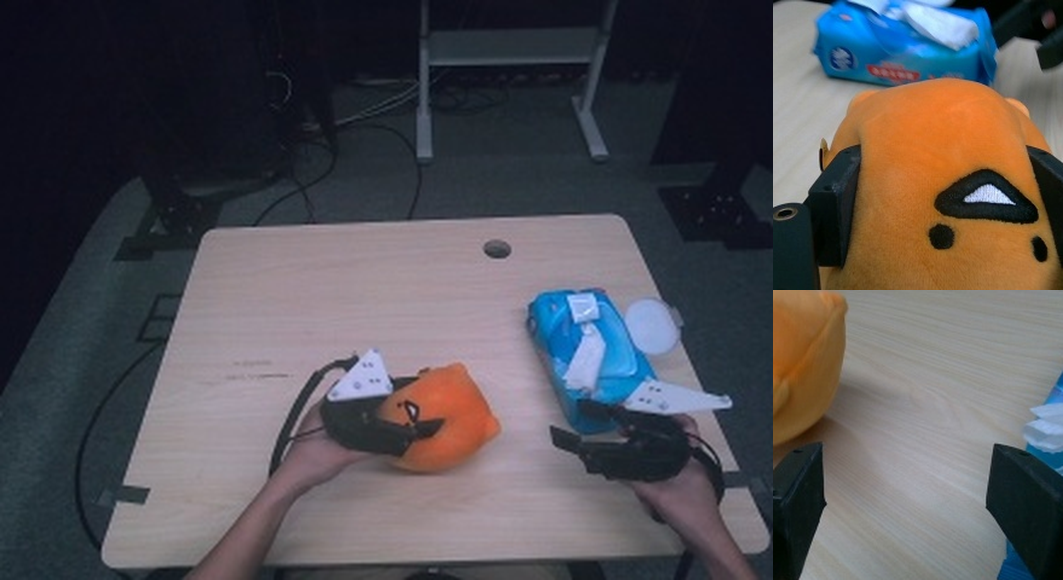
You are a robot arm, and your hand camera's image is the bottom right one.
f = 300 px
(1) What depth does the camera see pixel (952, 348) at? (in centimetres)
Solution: 30.5 cm
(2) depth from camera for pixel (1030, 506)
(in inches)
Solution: 3.2 in
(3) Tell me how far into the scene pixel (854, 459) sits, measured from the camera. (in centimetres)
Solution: 21.4 cm
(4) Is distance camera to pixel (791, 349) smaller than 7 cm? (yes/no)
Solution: no
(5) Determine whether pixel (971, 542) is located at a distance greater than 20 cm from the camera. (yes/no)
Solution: no
